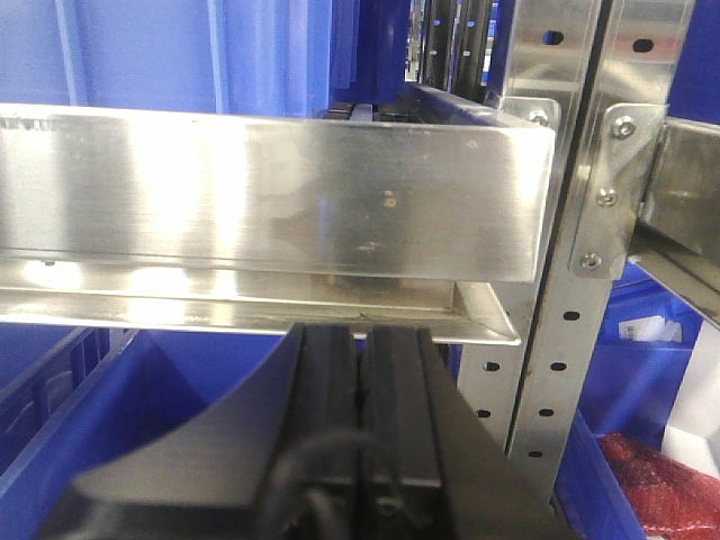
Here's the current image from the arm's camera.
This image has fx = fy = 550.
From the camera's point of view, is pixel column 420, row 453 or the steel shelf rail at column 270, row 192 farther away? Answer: The steel shelf rail at column 270, row 192
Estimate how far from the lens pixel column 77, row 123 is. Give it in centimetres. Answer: 24.0 centimetres
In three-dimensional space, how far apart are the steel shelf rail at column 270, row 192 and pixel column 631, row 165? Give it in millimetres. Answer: 252 millimetres
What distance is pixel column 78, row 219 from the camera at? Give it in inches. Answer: 10.1 inches
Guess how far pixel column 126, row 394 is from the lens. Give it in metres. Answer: 0.823 metres
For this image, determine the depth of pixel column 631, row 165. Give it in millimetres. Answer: 366 millimetres
